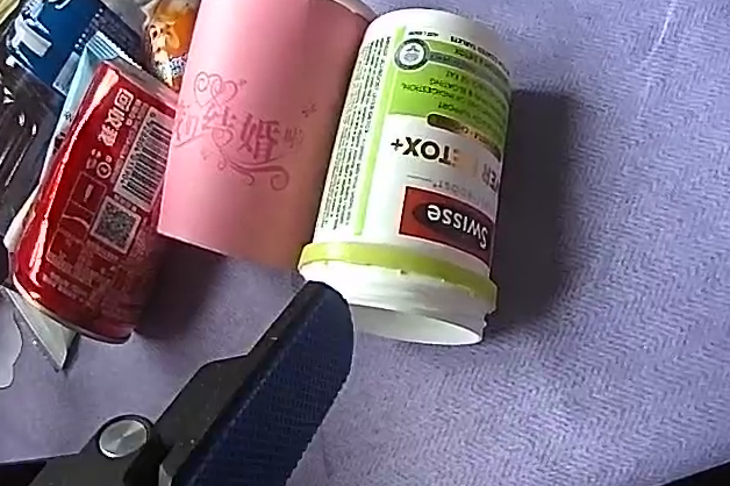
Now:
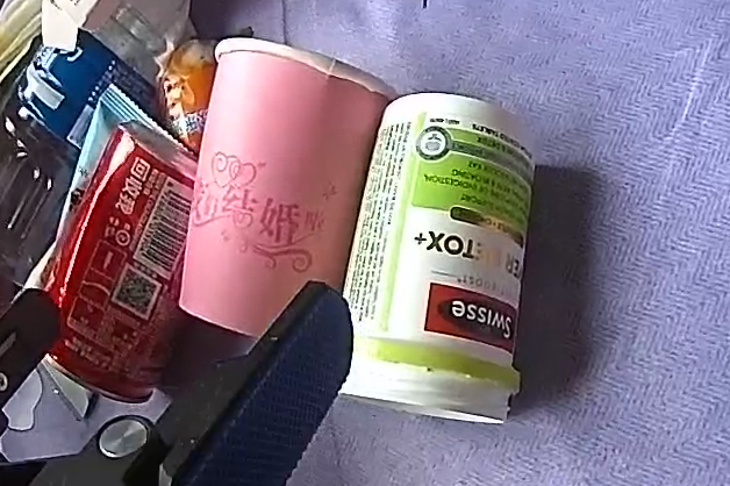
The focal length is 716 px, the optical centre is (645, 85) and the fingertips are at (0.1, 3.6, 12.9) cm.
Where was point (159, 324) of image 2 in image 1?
[138, 258]
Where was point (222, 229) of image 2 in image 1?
[201, 147]
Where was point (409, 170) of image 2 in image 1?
[387, 80]
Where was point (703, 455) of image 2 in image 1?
[685, 373]
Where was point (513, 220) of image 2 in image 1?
[490, 132]
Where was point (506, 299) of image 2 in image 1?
[482, 209]
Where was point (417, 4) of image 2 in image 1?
out of view
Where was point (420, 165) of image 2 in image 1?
[398, 75]
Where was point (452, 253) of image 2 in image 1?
[428, 158]
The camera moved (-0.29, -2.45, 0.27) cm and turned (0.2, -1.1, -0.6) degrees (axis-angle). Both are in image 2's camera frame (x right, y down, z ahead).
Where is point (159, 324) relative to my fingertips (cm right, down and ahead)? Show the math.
In image 1: (138, 258)
Lens distortion: too large to triangulate
Estimated depth: about 19.8 cm
Right of the camera: about -17.0 cm
Down from the camera: about 8.4 cm
Offset = (right, down, depth) - fingertips = (-17.0, 8.4, 19.8) - (0.1, 3.6, 12.9) = (-17.1, 4.8, 6.9) cm
Between the fingers? no
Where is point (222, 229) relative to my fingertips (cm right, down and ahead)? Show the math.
In image 1: (201, 147)
Lens distortion: too large to triangulate
Estimated depth: about 17.9 cm
Right of the camera: about -12.3 cm
Down from the camera: about 4.2 cm
Offset = (right, down, depth) - fingertips = (-12.3, 4.2, 17.9) - (0.1, 3.6, 12.9) = (-12.4, 0.6, 5.0) cm
Between the fingers? no
